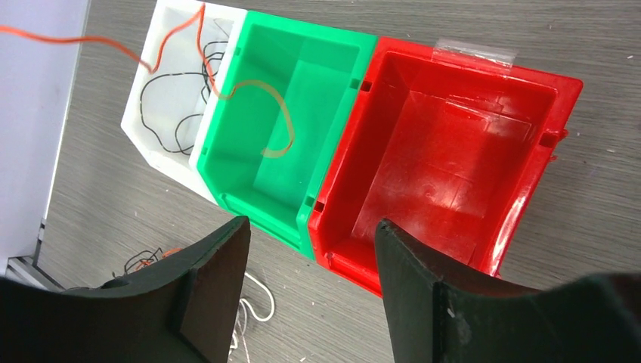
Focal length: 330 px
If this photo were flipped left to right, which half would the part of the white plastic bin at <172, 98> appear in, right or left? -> right
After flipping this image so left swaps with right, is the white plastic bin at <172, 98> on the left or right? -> right
